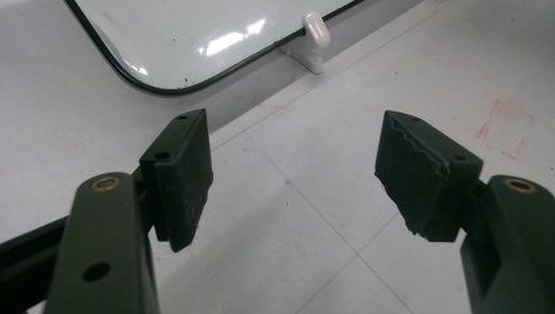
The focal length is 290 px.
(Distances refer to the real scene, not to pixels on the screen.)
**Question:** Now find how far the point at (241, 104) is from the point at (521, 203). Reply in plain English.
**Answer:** The distance of the point at (521, 203) from the point at (241, 104) is about 14.9 centimeters.

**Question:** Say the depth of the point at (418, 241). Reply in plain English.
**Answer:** The camera depth at the point at (418, 241) is 14.1 centimeters.

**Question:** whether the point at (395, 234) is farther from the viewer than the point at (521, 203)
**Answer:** Yes.

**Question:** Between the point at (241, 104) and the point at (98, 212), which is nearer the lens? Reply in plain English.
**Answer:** In the depth comparison of the point at (98, 212) and the point at (241, 104), the closer one is the point at (98, 212).

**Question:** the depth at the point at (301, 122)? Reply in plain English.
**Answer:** The camera is separated from the point at (301, 122) by 17.8 centimeters.

